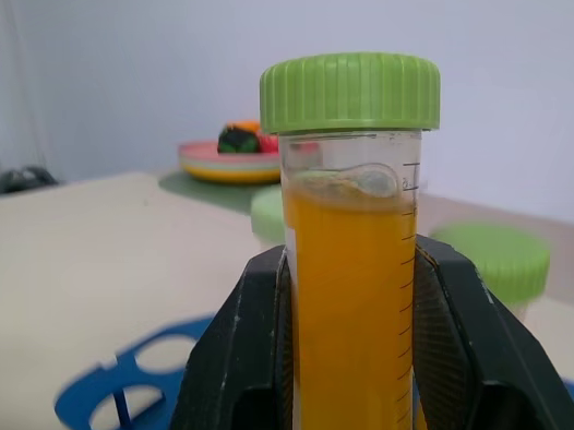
* **deeper of the point at <475, 245> and the upright green-capped yellow-liquid test tube at pixel <351, 299>:** The point at <475, 245>.
* **closest to lens, the point at <350, 282> or the point at <120, 9>:** The point at <350, 282>.
* **estimated depth of the point at <359, 224>:** 7.3 centimeters.
* **lens-to-point at <345, 359> distance:** 7.6 centimeters.
* **the upright green-capped yellow-liquid test tube at pixel <351, 299> / the point at <475, 245> distance:** 7.5 centimeters.
* **Euclidean distance the point at <120, 9> to the point at <359, 224>:** 96.3 centimeters.
